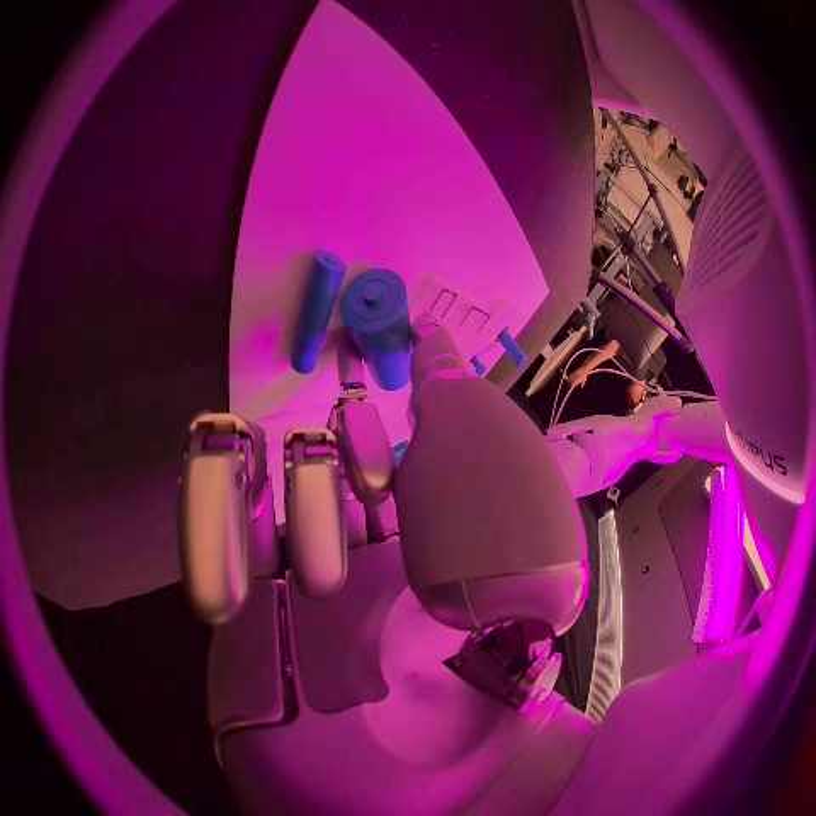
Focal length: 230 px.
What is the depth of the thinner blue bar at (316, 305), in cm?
9.4
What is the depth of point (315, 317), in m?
0.094
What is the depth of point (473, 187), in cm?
10.5
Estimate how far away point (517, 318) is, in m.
0.285
